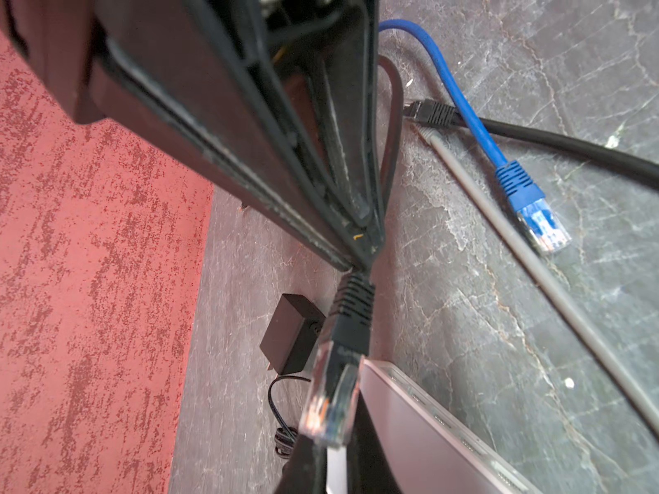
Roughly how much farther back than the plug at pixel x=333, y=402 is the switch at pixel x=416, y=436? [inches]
1.8 in.

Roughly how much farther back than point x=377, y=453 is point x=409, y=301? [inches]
4.1 in.

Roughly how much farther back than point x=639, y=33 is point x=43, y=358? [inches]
9.8 in.

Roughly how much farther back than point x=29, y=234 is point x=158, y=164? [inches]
5.5 in.

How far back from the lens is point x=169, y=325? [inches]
18.5 in.

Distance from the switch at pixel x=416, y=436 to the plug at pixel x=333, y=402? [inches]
2.8 in.

